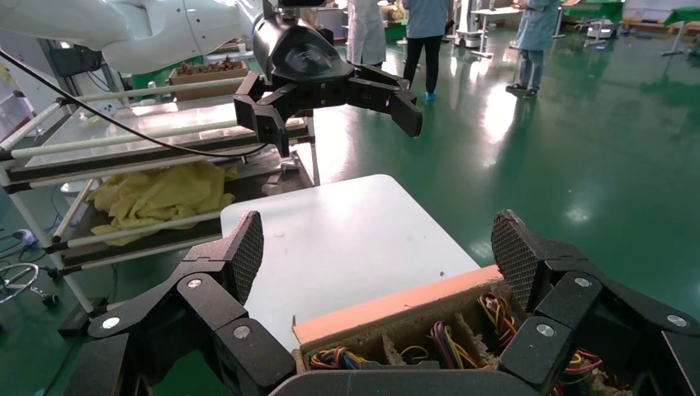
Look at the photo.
Comparing the point at (x=323, y=238) and the point at (x=58, y=300), the more distant object is the point at (x=58, y=300).
Between the point at (x=129, y=297) and the point at (x=597, y=342), the one that comes first in depth is the point at (x=597, y=342).
The point at (x=43, y=351) and the point at (x=58, y=300) sit about 0.33 m from each other.
The distance from the camera to the point at (x=148, y=110) comes out to 1.65 m.
The estimated depth of the point at (x=521, y=192) from the camera is 2.40 m.
The range from the camera to the point at (x=43, y=351) is 1.58 m.
